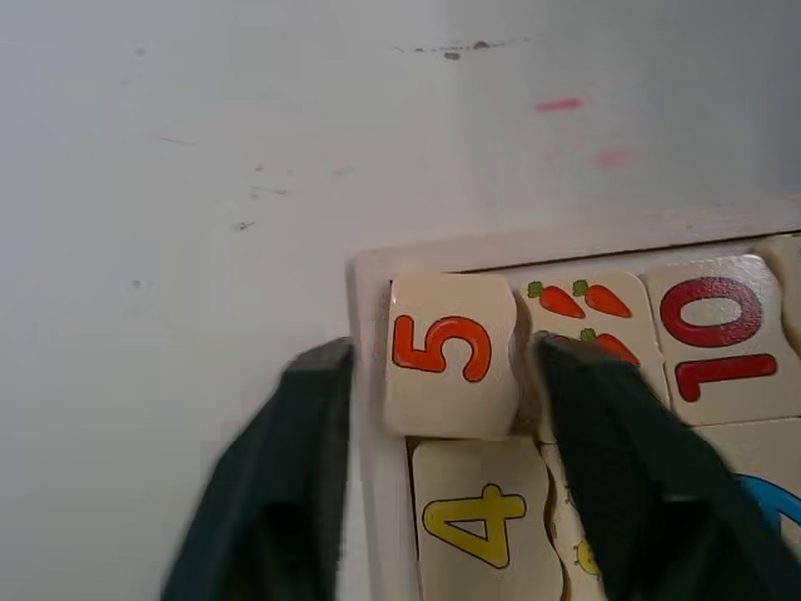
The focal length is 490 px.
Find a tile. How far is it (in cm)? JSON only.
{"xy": [479, 488], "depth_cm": 10.5}
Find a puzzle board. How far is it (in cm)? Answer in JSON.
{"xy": [671, 291], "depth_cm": 11.0}
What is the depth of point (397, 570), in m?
0.10
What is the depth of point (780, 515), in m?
0.10
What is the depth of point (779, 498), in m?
0.10
